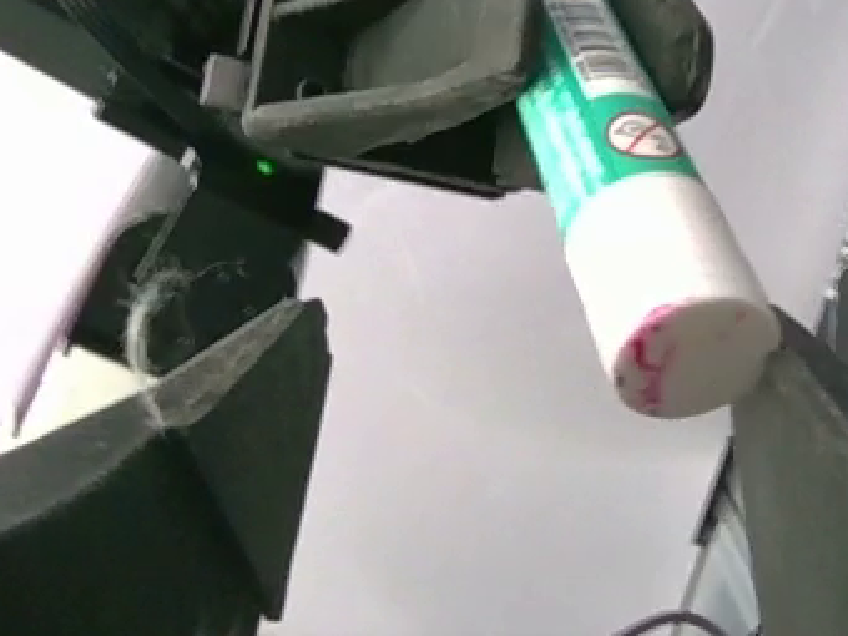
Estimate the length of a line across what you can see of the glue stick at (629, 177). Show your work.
Actual span: about 1.7 cm
Edge pixels: (558, 215), (681, 150)
Apparent span = sqrt((681 - 558)^2 + (215 - 150)^2) = 139 px
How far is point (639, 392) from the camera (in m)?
0.120
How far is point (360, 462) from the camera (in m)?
0.780
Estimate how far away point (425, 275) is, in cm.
74.7
